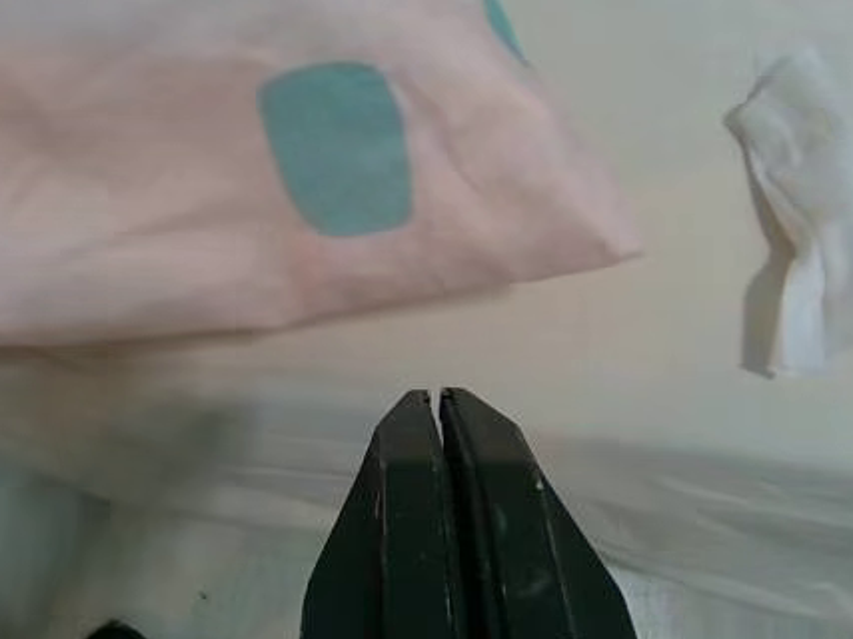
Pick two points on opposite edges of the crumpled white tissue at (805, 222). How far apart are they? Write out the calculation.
Real span ≈ 11.7 cm
Edge pixels: (779, 60), (828, 363)
Span in pixels = √((828 - 779)² + (363 - 60)²) = 307 px
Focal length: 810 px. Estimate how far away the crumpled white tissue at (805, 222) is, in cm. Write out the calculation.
Depth = focal length · real span / span in pixels = 810 · 11.7 / 307 = 30.9 cm
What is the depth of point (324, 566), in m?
0.08
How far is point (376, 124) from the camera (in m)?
0.21
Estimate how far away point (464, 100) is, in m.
0.21
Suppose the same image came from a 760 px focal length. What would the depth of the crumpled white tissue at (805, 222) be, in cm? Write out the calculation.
Depth = focal length · real span / span in pixels = 760 · 11.7 / 307 = 29.0 cm
